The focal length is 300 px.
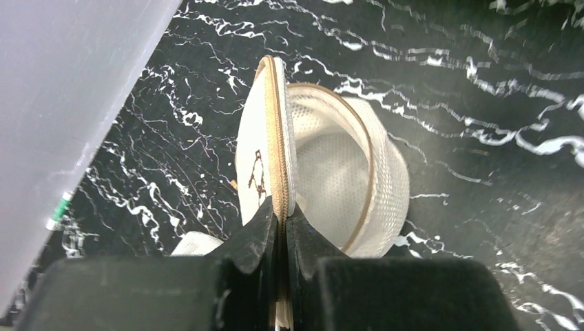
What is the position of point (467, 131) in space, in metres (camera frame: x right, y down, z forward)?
(0.184, -0.037, 0.300)

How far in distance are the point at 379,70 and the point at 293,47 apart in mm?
130

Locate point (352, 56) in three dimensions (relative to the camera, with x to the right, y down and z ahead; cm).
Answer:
(8.3, -14.1, 37.4)

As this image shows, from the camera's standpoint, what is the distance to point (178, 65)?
20.17 inches

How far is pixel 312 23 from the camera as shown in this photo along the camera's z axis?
16.20 inches

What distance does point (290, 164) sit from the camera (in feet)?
0.43

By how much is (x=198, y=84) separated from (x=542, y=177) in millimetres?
454

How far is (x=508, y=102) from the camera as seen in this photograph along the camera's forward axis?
0.29 m

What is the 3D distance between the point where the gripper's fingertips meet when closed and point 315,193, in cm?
20.2

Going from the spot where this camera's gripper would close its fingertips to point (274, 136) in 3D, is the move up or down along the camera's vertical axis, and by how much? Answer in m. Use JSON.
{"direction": "up", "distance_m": 0.033}

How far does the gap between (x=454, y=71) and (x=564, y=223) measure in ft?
0.57

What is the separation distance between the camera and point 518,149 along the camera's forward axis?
278 millimetres

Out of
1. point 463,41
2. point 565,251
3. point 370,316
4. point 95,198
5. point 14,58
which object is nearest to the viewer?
point 370,316

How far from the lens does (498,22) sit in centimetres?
31.0

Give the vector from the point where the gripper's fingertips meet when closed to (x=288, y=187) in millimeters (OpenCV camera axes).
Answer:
(3, -11, -26)

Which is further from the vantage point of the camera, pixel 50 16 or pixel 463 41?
pixel 50 16

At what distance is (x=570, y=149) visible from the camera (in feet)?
0.86

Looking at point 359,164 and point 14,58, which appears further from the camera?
point 14,58

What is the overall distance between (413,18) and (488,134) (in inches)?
6.42

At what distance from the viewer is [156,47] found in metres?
0.55

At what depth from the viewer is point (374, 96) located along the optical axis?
0.35 metres

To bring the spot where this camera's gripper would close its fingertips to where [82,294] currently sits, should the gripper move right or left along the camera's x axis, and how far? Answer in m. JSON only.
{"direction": "left", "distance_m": 0.020}

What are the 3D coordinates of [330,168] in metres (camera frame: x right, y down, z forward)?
(0.052, 0.000, 0.354)

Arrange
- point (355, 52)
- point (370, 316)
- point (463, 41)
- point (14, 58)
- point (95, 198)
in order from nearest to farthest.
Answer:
point (370, 316), point (463, 41), point (355, 52), point (14, 58), point (95, 198)

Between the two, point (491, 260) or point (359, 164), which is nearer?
point (491, 260)

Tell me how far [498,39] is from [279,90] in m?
0.29

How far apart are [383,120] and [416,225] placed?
121 millimetres
